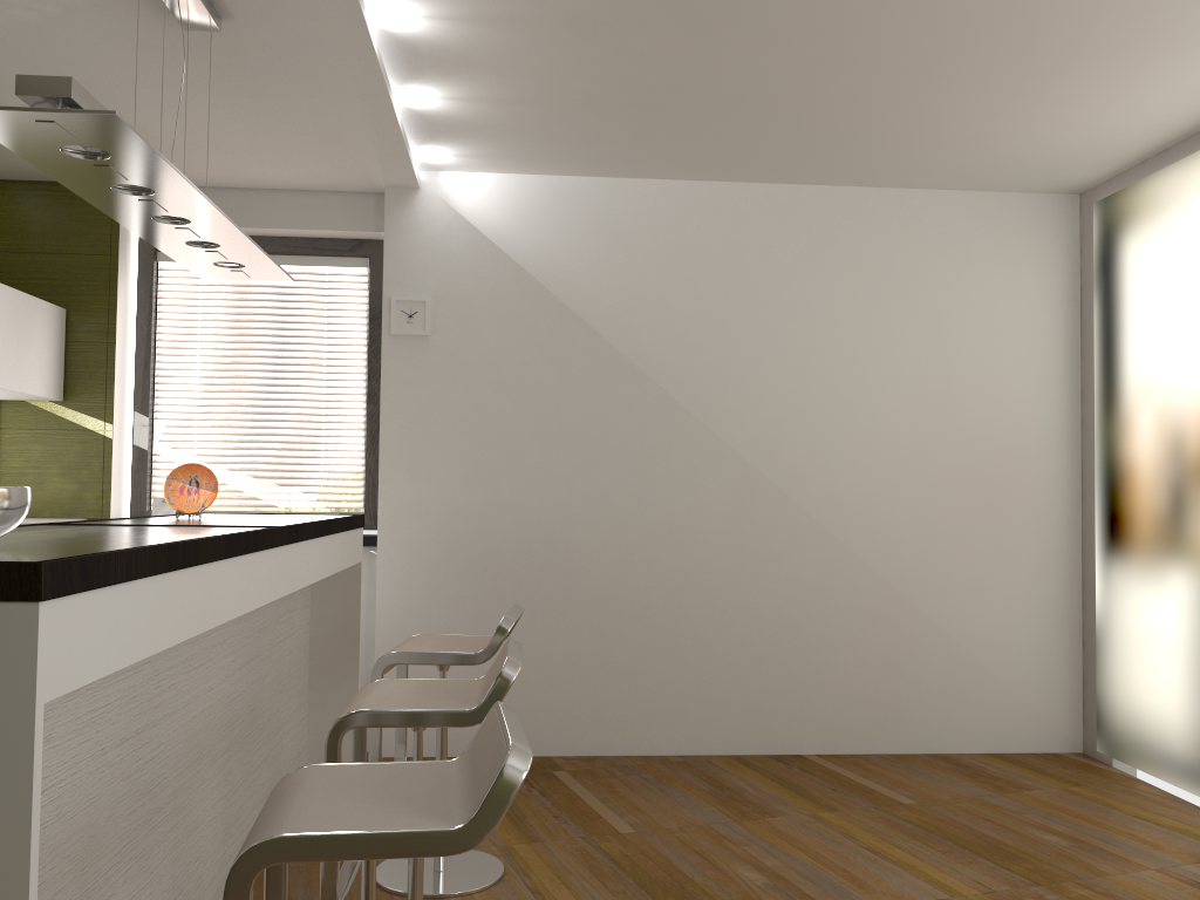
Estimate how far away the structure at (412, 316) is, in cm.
488.4
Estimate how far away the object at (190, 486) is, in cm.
363.1
